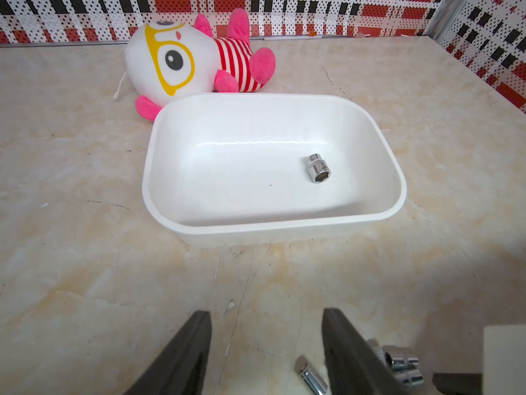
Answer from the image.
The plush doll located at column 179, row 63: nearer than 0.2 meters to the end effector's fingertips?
No.
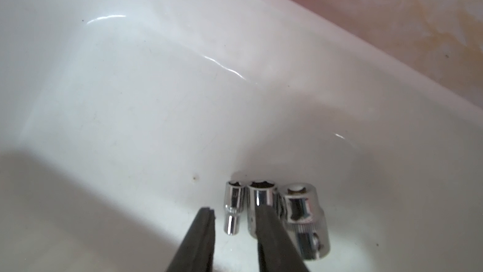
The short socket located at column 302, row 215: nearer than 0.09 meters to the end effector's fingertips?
Yes.
